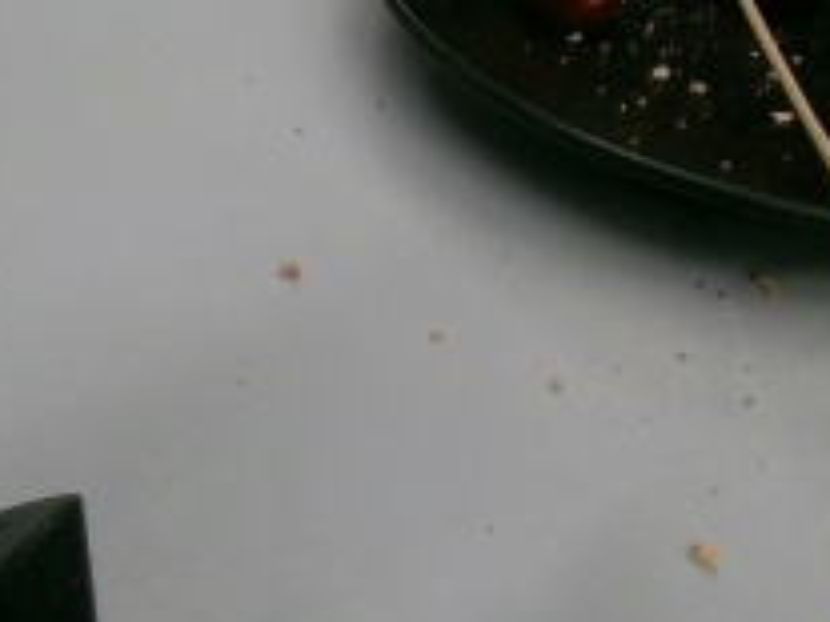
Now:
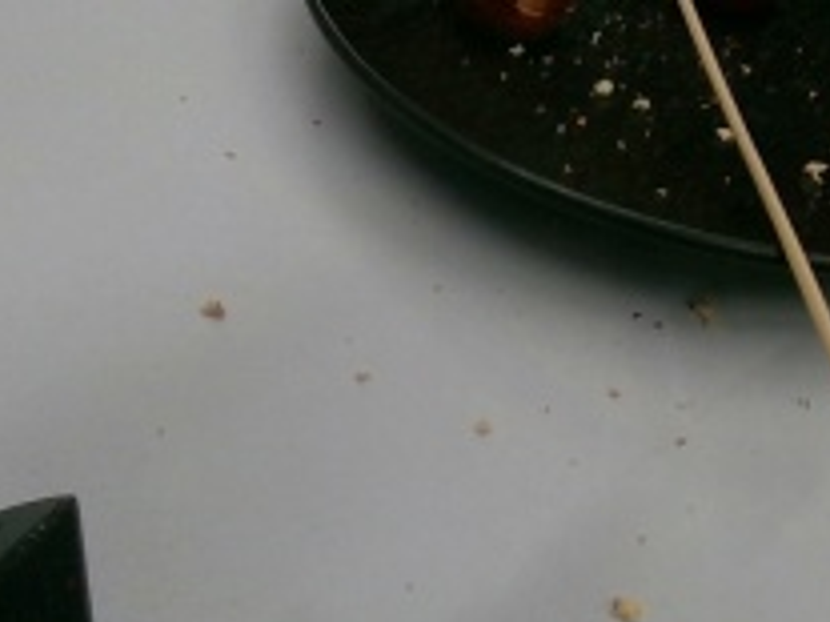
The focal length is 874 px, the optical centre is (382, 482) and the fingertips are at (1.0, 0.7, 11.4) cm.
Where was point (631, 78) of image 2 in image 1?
[686, 65]
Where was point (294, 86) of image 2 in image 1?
[358, 70]
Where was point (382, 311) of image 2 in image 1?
[452, 276]
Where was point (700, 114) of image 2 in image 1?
[755, 99]
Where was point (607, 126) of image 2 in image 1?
[666, 107]
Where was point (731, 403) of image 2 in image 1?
[797, 366]
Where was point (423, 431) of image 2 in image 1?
[496, 387]
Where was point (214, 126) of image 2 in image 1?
[281, 105]
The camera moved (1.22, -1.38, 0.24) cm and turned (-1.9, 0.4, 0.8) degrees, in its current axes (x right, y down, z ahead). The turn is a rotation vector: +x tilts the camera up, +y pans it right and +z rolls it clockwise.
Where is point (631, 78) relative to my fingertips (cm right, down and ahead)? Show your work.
Same point in image 1: (686, 65)
Lens distortion: small
With the camera's turn undone = (686, 65) rotated by (1.9, -0.4, -0.8) degrees = (678, 26)
Disparity in y = 26 - 78 = -52 px
Pixels from centre = 26 - 482 = -456 px
Depth = (focal length · move down - pixels from centre · move ahead) / disparity = (874 · (-1.38) - (-456) · 0.24) / (-52) = (-1206.12 - (-109.44)) / (-52) = -1096.68 / (-52) = 21.1 cm
Right of the camera = (x - centre x) · depth / focal length = (631 - 382) · 21.1 / 874 = 6.0 cm
Down from the camera = (y - centre y) · depth / focal length = (78 - 482) · 21.1 / 874 = -9.8 cm
From the fingertips = (right, down, depth) - fingertips = (6.0, -9.8, 21.1) - (1.0, 0.7, 11.4) = (5.0, -10.5, 9.7) cm
Between the fingers? no
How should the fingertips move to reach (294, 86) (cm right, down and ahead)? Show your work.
Same point in image 1: (358, 70)
Lens distortion: small
With the camera's turn undone = (358, 70) rotated by (1.9, -0.4, -0.8) degrees = (345, 34)
Disparity in y = 34 - 86 = -52 px
Pixels from centre = 34 - 482 = -448 px
Depth = (focal length · move down - pixels from centre · move ahead) / disparity = (874 · (-1.38) - (-448) · 0.24) / (-52) = (-1206.12 - (-107.52)) / (-52) = -1098.6 / (-52) = 21.1 cm
Right of the camera = (x - centre x) · depth / focal length = (294 - 382) · 21.1 / 874 = -2.1 cm
Down from the camera = (y - centre y) · depth / focal length = (86 - 482) · 21.1 / 874 = -9.6 cm
From the fingertips = (right, down, depth) - fingertips = (-2.1, -9.6, 21.1) - (1.0, 0.7, 11.4) = (-3.1, -10.3, 9.7) cm
Between the fingers? no
